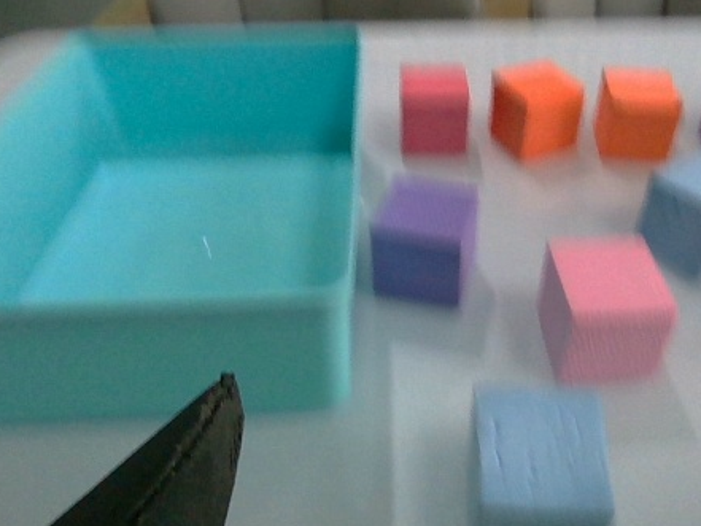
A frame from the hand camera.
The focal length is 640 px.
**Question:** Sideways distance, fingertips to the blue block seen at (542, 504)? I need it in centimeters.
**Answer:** About 4.0 centimeters right, I think.

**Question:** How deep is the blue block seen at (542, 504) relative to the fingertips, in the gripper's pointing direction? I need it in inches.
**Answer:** Something like 3.6 inches.

